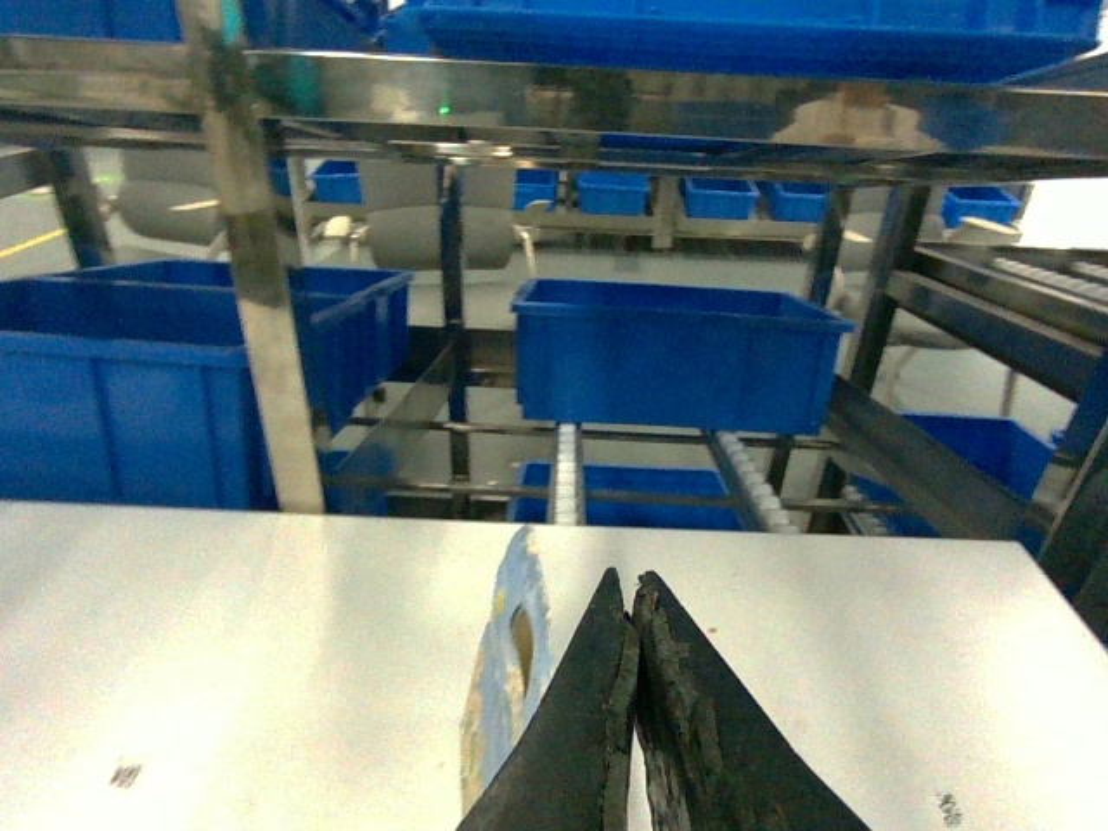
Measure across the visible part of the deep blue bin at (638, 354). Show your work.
Physical size ≈ 43.7 cm
Edge pixels: (516, 348), (834, 365)
Apparent size = sqrt((834 - 516)^2 + (365 - 348)^2) = 318 px
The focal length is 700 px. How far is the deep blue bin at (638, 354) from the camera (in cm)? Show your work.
Distance from the camera = focal length * physical size / apparent size = 700 * 43.7 / 318 = 96.2 cm
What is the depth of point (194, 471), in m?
0.645
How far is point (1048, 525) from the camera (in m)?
0.614
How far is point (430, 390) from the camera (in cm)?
106.0
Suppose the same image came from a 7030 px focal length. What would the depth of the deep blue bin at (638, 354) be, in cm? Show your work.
Distance from the camera = focal length * physical size / apparent size = 7030 * 43.7 / 318 = 966.1 cm
